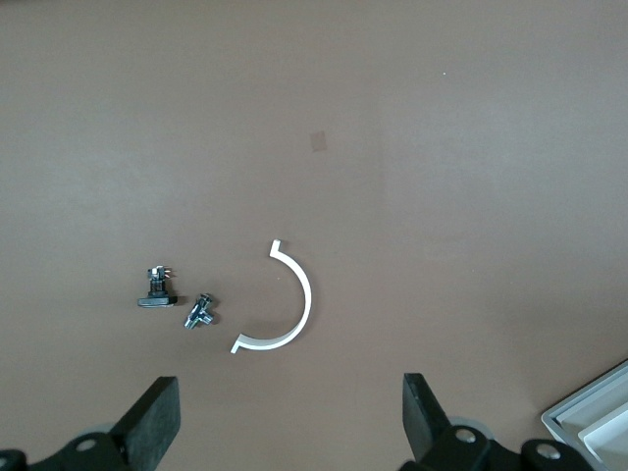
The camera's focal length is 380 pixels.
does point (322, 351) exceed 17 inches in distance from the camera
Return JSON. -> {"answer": true}
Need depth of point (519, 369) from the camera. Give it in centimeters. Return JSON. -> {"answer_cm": 60.0}
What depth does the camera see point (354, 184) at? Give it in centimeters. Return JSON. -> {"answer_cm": 58.6}
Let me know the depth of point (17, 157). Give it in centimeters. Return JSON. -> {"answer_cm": 60.8}
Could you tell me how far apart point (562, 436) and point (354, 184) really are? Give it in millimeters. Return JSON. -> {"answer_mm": 492}
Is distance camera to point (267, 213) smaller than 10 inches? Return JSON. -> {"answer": false}
